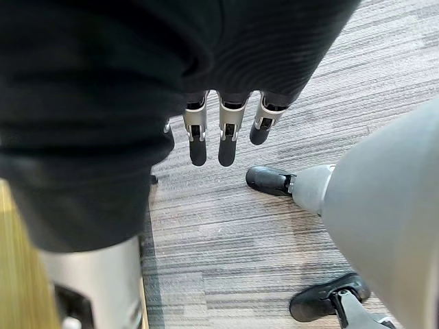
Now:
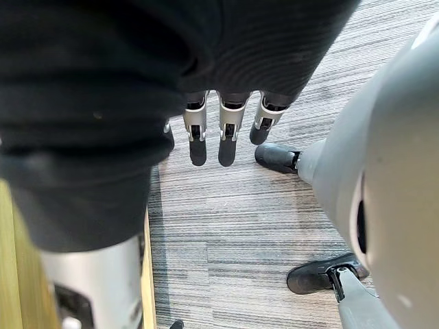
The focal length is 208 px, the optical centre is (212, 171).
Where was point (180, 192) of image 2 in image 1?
[171, 220]
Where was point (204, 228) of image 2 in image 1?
[199, 257]
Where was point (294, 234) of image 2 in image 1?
[292, 257]
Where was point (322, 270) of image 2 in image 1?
[323, 295]
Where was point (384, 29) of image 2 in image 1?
[361, 53]
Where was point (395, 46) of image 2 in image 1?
[372, 70]
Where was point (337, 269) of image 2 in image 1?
[339, 293]
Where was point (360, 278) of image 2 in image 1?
[362, 300]
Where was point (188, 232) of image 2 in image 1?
[182, 263]
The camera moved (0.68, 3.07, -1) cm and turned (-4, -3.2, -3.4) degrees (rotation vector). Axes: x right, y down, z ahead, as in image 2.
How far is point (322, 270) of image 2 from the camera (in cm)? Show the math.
Same point in image 1: (323, 295)
Lens distortion: small
Corrected for the turn = (323, 295) rotated by (4, 3.2, 3.4) degrees = (326, 286)
Parallax in y = 286 - 270 = 16 px
Pixels from centre = 286 - 171 = 115 px
Depth = (focal length · move down - pixels from centre · move ahead) / parallax = (208 · 3.07 - 115 · (-1)) / 16 = (638.56 - (-115)) / 16 = 753.56 / 16 = 47.1 cm
